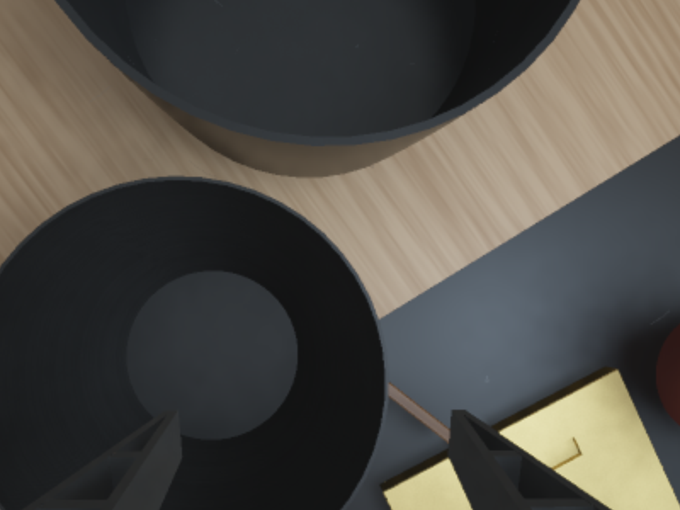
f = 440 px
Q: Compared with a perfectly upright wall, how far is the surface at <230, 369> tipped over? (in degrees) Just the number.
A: 90
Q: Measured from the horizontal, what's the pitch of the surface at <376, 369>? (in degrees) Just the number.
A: 79
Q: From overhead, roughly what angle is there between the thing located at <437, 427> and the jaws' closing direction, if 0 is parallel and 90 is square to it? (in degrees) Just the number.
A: 38
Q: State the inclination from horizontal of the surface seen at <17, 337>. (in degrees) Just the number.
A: 74
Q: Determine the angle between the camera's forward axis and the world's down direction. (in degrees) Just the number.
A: 9
